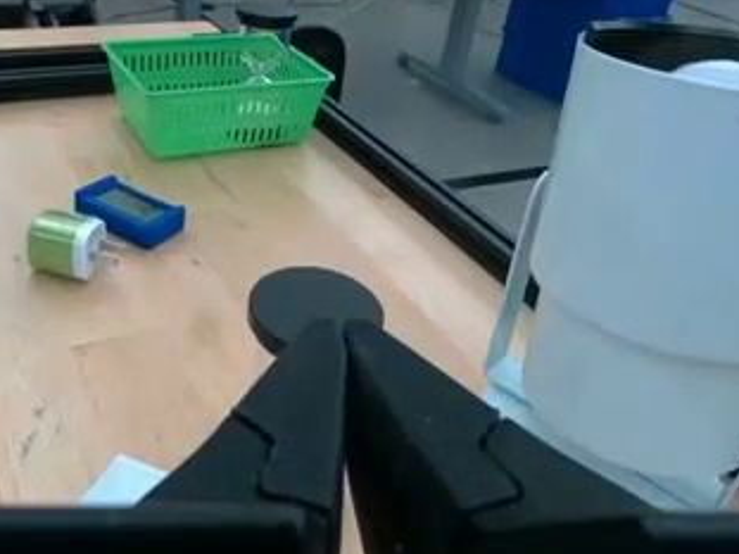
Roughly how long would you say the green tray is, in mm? 154
